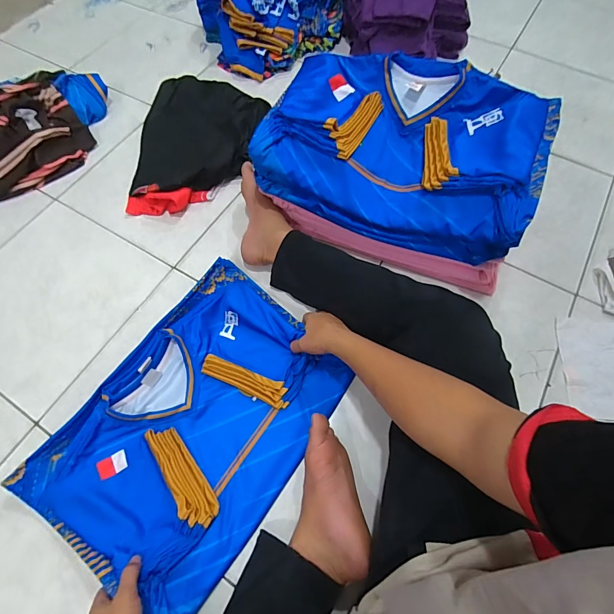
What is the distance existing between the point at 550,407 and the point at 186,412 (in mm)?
565

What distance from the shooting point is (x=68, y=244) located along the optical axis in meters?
0.831

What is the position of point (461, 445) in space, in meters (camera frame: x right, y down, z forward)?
(0.171, 0.152, 0.384)

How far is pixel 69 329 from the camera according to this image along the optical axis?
735mm

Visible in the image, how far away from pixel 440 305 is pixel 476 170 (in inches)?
10.20

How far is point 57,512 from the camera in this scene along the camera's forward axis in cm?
58.1

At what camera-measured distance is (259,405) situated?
658 millimetres

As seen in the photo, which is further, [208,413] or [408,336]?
[208,413]

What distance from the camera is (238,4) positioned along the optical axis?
1.013m

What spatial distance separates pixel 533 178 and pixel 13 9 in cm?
168.0

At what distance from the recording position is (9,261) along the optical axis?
31.74 inches

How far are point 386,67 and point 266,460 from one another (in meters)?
0.798

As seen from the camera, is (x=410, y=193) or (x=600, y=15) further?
(x=600, y=15)

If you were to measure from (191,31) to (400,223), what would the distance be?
1.053m

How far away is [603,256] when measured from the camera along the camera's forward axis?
782mm

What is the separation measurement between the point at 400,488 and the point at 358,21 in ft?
4.004

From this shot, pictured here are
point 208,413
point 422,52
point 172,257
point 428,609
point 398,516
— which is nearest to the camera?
point 428,609

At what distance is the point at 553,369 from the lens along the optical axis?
0.694 m

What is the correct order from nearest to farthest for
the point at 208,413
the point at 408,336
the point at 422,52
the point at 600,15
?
the point at 408,336 → the point at 208,413 → the point at 422,52 → the point at 600,15

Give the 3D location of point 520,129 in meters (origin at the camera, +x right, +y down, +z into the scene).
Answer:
(0.394, -0.328, 0.646)

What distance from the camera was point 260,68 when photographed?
1034 mm

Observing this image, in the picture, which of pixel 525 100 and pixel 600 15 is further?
pixel 600 15

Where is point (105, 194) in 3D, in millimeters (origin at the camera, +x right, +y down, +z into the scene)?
(-513, -287, 887)
